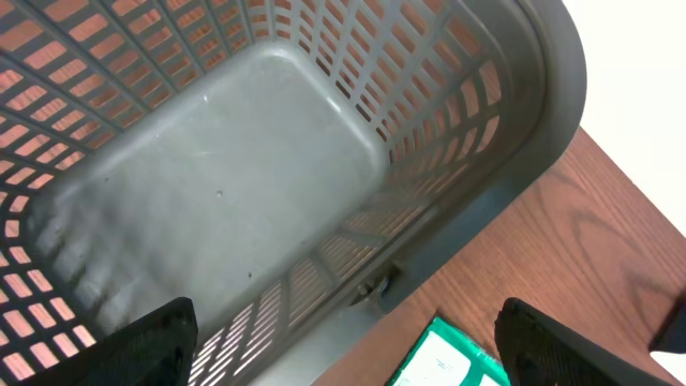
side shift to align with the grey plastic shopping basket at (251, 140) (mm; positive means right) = -113
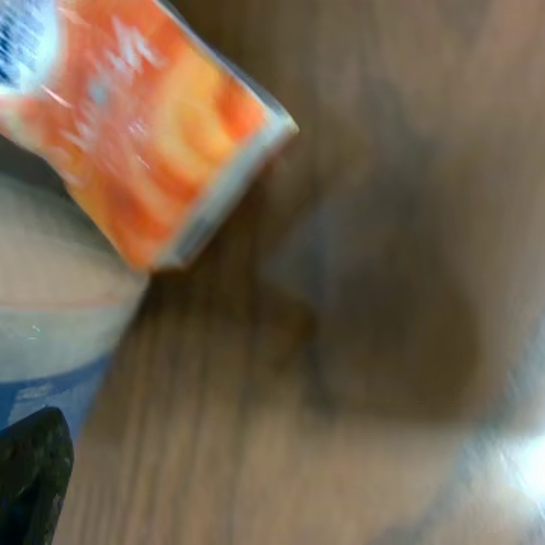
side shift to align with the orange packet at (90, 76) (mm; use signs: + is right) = -51
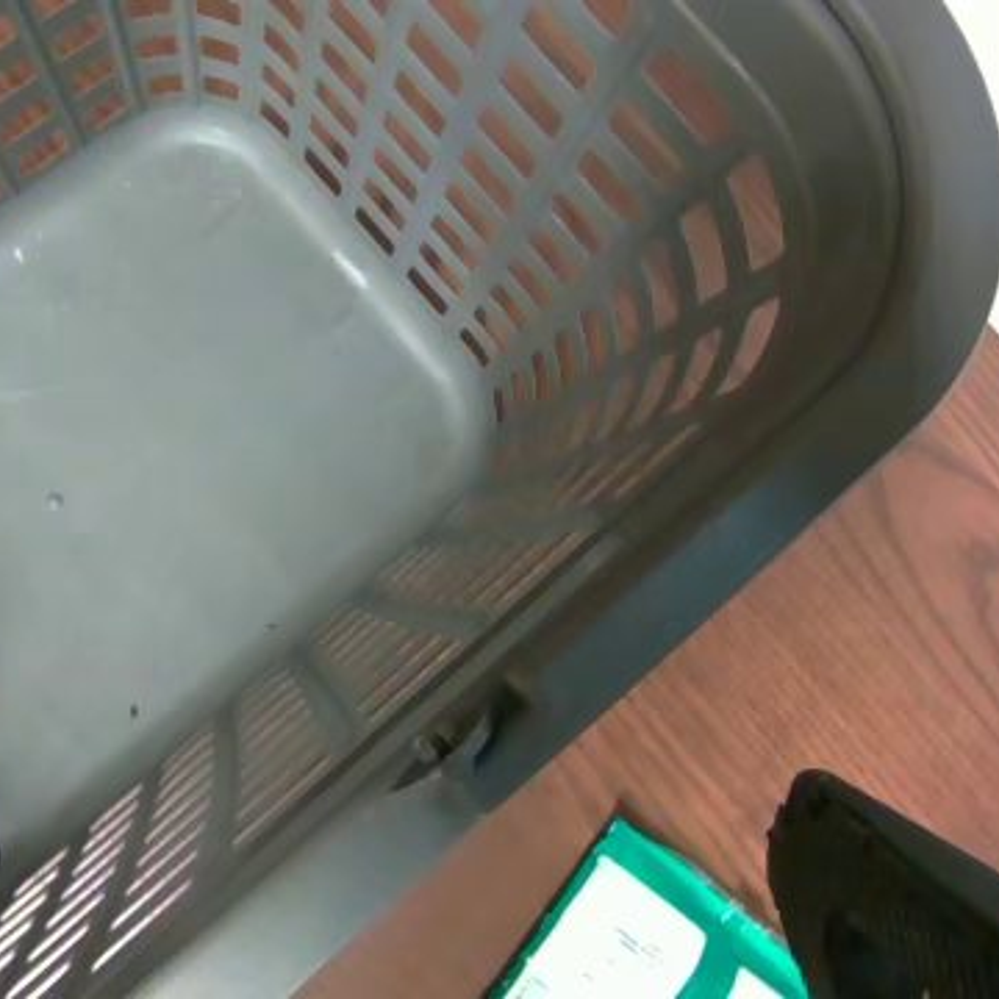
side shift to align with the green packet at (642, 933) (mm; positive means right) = 119
